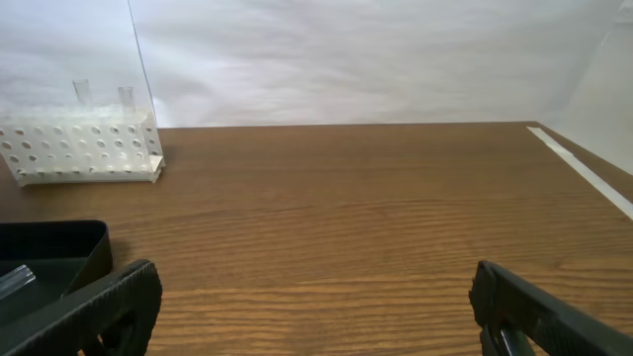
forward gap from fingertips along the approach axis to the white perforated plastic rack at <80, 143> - 11 inches
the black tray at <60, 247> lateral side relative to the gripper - left
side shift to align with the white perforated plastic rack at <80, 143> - left: 13 inches
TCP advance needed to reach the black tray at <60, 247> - 6 inches
